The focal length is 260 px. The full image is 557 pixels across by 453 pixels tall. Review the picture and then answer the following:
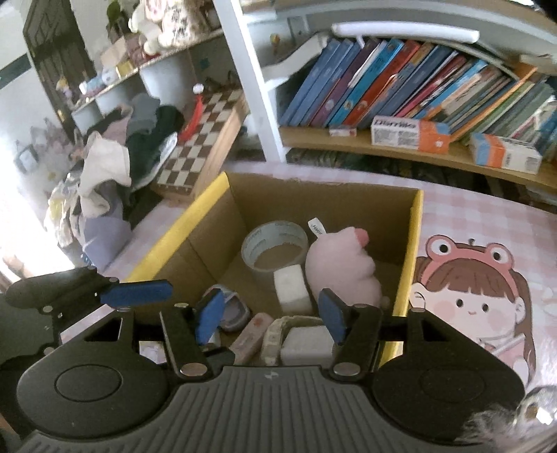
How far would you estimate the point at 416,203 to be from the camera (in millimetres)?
208

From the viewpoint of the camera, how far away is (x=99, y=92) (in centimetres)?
76.1

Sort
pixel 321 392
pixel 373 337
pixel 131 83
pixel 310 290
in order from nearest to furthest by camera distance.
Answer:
pixel 321 392 < pixel 373 337 < pixel 310 290 < pixel 131 83

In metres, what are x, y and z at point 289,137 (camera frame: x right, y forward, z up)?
(0.044, 0.531, 0.201)

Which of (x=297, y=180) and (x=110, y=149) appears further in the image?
(x=110, y=149)

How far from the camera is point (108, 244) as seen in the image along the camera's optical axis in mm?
434

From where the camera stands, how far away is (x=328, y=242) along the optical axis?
25.3cm

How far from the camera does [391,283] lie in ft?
0.90

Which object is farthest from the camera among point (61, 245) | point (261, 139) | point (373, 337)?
point (61, 245)

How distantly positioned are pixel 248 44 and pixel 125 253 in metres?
0.45

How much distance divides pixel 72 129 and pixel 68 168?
0.36m

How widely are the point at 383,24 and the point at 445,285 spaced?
0.34m

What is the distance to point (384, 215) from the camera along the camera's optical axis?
246 millimetres

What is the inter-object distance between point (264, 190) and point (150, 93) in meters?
0.61

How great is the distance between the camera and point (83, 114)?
39.76 inches

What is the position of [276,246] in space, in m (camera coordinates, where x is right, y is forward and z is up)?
(0.011, 0.360, -0.021)

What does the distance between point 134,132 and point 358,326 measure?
64.1 cm

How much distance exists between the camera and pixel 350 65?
39.4 cm

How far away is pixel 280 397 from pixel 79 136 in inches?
95.29

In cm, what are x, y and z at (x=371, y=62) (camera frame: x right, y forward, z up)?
(18.3, 36.6, 30.0)

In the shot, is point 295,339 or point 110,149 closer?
point 295,339

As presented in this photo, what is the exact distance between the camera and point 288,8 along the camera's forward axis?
0.36 m
